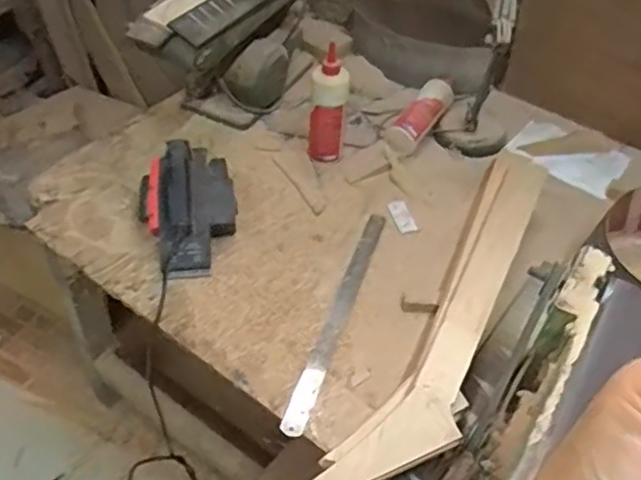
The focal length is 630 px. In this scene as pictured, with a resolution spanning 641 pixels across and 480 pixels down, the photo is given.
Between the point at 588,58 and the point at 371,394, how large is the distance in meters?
0.77

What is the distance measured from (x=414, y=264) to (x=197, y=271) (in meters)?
0.34

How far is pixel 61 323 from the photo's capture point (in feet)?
5.53

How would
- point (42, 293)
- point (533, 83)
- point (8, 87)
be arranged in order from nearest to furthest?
point (533, 83)
point (42, 293)
point (8, 87)

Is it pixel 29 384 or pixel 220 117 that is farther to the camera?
pixel 29 384

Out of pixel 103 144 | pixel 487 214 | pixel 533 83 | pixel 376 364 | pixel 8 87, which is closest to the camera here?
pixel 376 364

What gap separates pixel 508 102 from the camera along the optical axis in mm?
1264

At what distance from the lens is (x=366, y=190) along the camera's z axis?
3.743 ft

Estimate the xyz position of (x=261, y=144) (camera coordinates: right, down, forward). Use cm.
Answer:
(-11.5, -18.5, 121.8)

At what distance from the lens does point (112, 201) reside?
1077mm

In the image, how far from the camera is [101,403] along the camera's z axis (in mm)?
1567

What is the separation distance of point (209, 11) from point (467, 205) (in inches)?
21.44

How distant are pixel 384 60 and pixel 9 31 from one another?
1.24 metres

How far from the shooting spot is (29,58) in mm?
2025

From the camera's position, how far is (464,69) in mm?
1283

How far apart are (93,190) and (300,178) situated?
36.3 centimetres

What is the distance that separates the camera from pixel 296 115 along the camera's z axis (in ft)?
4.20

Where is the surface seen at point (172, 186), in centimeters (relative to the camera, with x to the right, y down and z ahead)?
(-22.4, -8.1, 95.3)

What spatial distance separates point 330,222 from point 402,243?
0.13 meters

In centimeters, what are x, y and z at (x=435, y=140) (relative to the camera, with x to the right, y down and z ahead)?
(22.5, -19.6, 124.0)

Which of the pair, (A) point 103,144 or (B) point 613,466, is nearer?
(B) point 613,466

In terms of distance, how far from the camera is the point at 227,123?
124.5 centimetres

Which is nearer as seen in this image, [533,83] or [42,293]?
[533,83]
